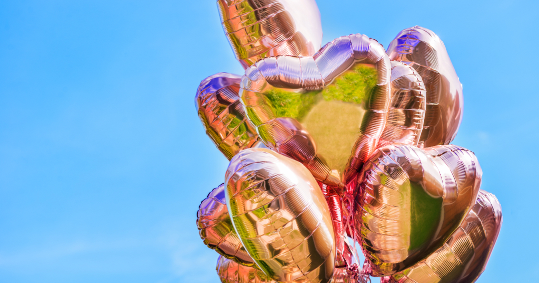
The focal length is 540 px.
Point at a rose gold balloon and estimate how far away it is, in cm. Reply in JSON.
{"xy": [319, 108], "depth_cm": 155.0}
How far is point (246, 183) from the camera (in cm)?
136.3
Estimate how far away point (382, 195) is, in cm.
146.1
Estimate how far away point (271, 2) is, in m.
1.69
